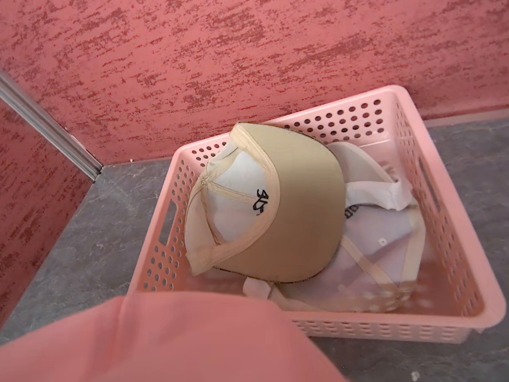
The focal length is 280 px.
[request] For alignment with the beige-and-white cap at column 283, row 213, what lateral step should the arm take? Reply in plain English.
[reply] About 3.0 in right, I think.
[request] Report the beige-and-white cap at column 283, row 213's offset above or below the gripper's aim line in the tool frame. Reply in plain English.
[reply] Move the gripper 4.7 in down.
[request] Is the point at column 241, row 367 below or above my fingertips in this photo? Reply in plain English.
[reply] The point at column 241, row 367 appears below the fingertips in the photo.
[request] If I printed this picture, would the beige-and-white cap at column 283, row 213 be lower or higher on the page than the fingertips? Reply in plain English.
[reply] The beige-and-white cap at column 283, row 213 is higher in the picture.
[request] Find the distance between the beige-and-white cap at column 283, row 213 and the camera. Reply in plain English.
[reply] It's about 13.8 in away.
